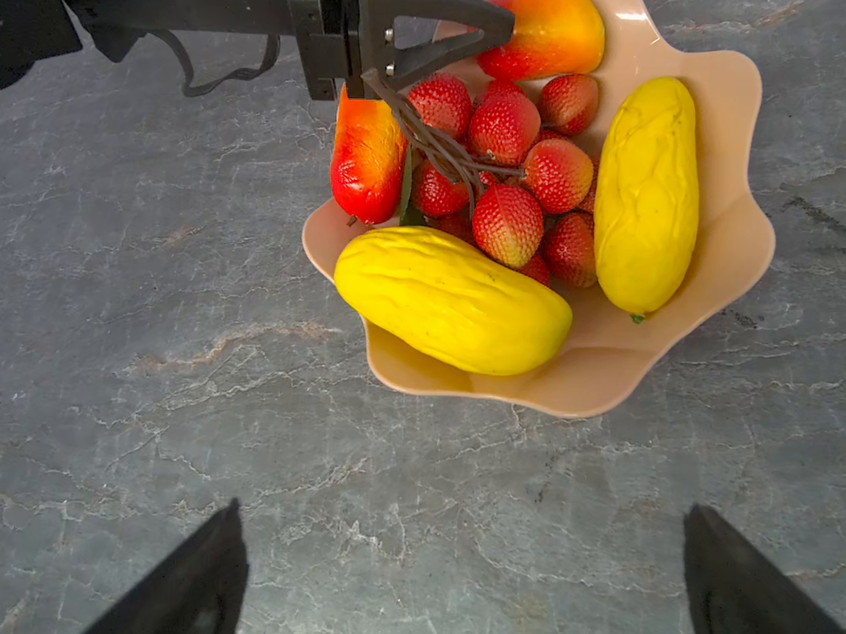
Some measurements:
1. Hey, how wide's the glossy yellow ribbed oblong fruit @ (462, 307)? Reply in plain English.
The width of the glossy yellow ribbed oblong fruit @ (462, 307) is 2.1 inches.
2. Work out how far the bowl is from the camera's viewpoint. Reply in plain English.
The bowl is at a depth of 9.4 inches.
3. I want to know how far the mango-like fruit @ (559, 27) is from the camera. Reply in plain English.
The mango-like fruit @ (559, 27) is at a depth of 11.0 inches.
